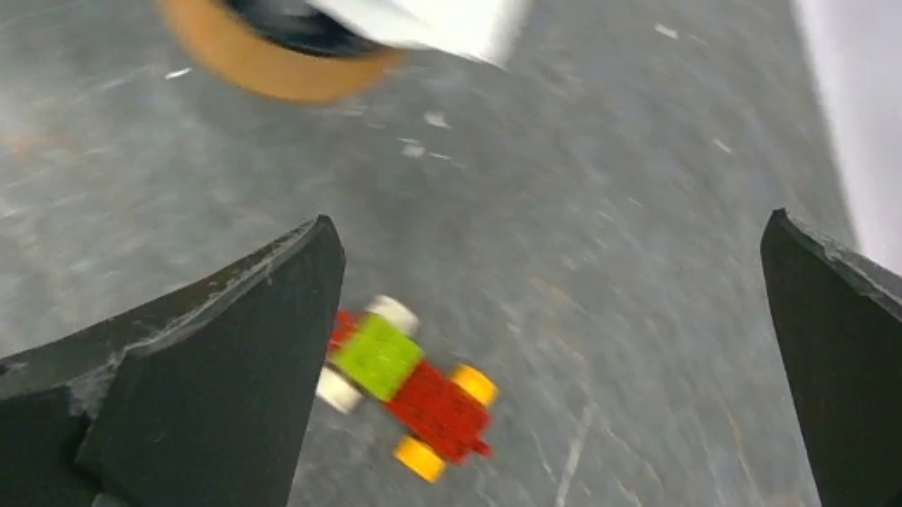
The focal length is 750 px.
Q1. left/right distance from the fingertips to the toy car
A rough figure will do.
A1. 9 cm left

Q2. How far does the toy car lie from the point of view of this shot? A rough figure will do.
A2. approximately 38 cm

